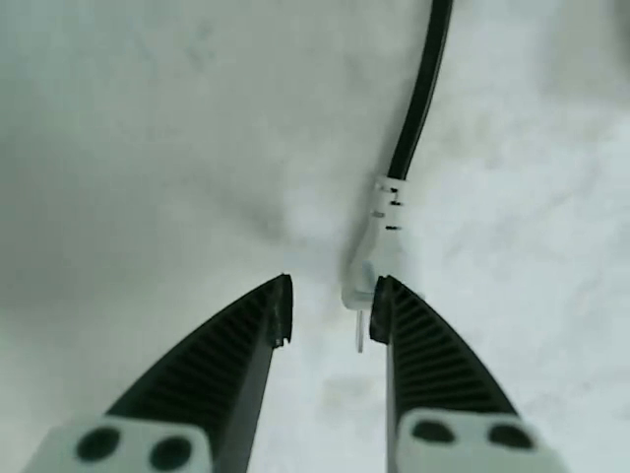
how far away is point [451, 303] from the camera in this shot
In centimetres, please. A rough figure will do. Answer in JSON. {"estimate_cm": 14}
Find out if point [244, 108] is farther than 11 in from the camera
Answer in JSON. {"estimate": false}
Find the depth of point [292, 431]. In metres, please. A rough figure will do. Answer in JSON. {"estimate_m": 0.16}
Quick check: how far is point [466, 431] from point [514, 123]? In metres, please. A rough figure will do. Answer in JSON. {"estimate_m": 0.08}
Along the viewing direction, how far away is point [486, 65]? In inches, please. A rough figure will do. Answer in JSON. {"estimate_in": 5}
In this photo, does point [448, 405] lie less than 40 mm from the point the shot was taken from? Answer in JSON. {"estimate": false}
